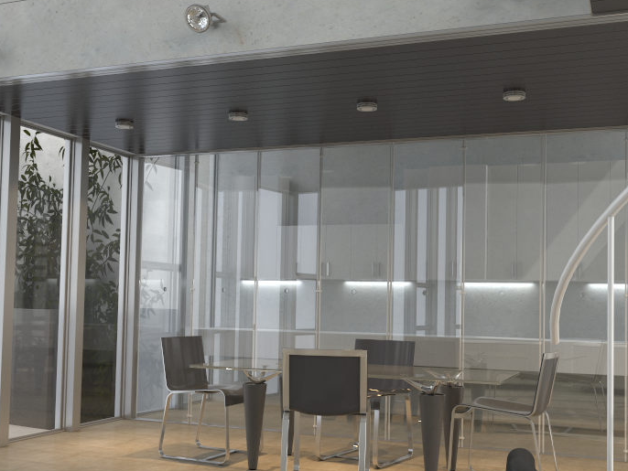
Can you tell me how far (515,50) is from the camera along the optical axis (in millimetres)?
4743

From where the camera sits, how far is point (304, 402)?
514cm

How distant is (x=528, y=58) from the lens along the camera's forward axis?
192 inches

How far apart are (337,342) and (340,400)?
7.51 ft

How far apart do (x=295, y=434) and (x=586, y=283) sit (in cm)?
275

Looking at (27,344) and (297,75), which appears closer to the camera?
(297,75)

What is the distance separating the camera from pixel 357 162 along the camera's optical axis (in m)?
7.49

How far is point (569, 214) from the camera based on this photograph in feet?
22.2

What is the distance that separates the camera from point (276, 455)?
636cm

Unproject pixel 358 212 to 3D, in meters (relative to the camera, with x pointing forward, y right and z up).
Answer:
(7.44, 0.41, 0.21)

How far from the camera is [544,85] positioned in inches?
215

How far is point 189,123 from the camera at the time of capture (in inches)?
268

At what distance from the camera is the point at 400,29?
4.52 m

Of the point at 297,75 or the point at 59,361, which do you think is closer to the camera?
the point at 297,75

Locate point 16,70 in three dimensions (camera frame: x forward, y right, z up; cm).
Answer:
(551, -200, 111)

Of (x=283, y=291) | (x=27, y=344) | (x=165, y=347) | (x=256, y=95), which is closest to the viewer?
(x=256, y=95)

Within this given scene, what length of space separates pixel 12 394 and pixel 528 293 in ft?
14.5

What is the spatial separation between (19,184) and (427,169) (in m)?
3.52

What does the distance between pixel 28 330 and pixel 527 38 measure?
15.7 ft

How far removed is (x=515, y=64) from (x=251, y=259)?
3605 mm

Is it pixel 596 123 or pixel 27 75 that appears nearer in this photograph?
pixel 27 75

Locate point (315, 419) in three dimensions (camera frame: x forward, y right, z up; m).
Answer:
(7.39, 0.01, -1.69)

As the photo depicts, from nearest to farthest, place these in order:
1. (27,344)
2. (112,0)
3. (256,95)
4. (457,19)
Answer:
(457,19), (112,0), (256,95), (27,344)
